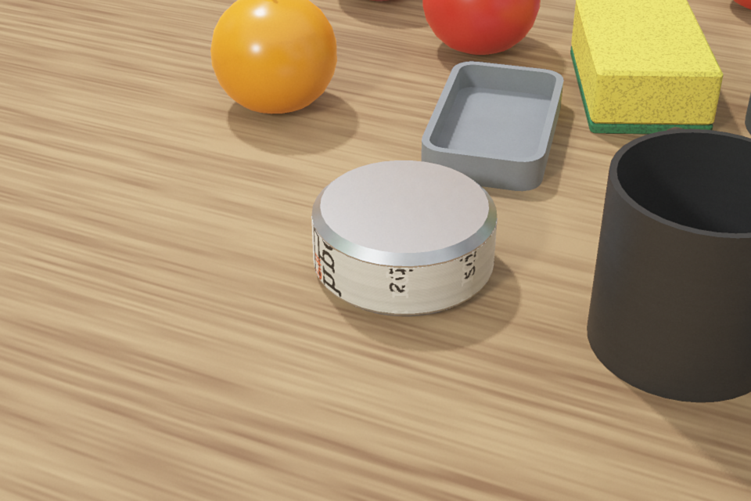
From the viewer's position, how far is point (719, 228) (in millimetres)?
487

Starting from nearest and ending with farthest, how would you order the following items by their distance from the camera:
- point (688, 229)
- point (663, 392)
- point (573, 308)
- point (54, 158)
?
point (688, 229)
point (663, 392)
point (573, 308)
point (54, 158)

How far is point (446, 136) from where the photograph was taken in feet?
2.034

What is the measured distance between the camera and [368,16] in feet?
2.496

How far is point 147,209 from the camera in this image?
56.6 centimetres

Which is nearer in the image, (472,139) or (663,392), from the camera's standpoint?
(663,392)

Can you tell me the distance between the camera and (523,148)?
1.999ft

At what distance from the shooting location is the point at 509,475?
41.8 centimetres

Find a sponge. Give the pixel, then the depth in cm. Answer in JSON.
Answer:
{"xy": [643, 66], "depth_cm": 61.0}

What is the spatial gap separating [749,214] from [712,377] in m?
0.078

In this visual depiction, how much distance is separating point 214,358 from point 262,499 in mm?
83

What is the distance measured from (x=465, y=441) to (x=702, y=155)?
0.160m

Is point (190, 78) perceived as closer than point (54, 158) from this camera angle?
No

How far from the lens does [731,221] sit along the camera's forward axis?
18.97 inches

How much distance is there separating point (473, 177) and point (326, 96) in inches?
5.06

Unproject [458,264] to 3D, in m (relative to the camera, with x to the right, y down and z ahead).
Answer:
(0.036, 0.006, 0.481)

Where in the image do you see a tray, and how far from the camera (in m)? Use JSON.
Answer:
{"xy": [495, 124], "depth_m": 0.631}

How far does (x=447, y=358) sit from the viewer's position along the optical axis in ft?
1.550

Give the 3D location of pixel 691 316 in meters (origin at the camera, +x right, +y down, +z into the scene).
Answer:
(0.121, 0.025, 0.426)
